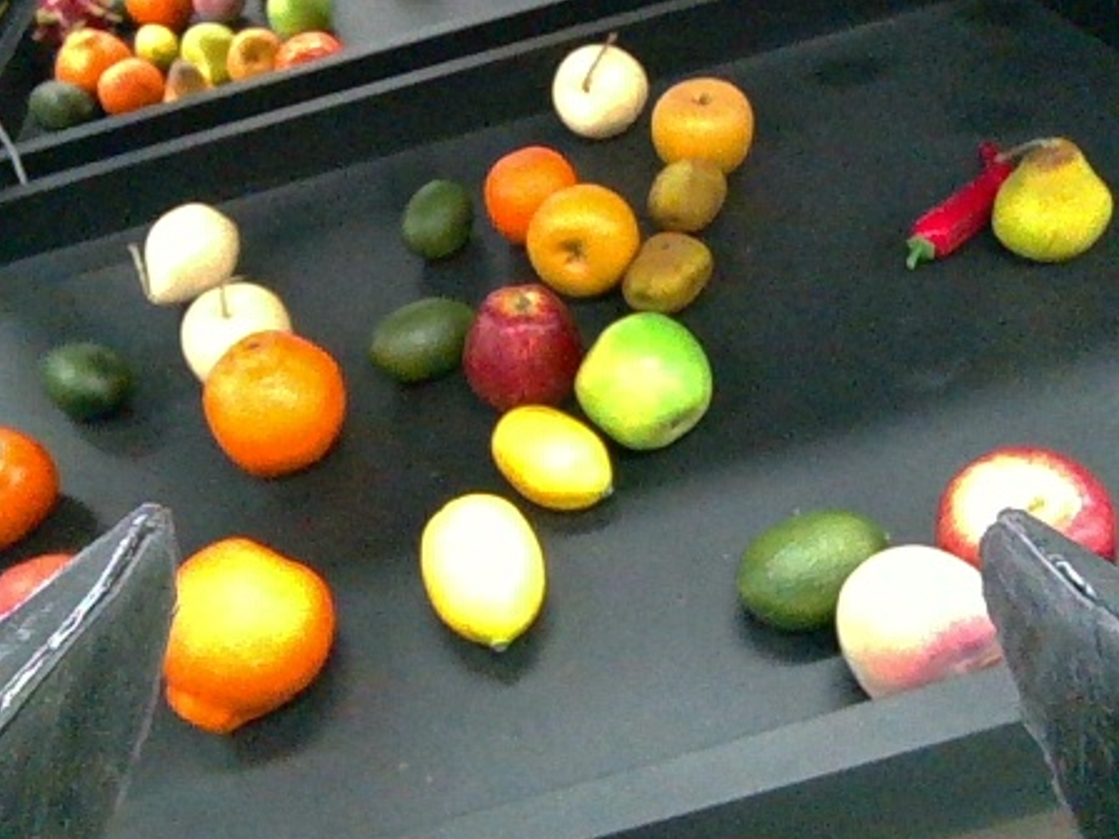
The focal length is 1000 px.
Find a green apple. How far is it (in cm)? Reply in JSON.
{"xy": [643, 378], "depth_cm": 60.7}
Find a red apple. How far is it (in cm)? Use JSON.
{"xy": [523, 343], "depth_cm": 65.2}
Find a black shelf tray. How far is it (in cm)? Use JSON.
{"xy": [840, 388], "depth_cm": 64.8}
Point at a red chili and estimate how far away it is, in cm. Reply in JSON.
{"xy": [952, 206], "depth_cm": 72.2}
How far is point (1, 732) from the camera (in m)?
0.071
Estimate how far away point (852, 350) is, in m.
0.670
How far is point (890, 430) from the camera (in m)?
0.613
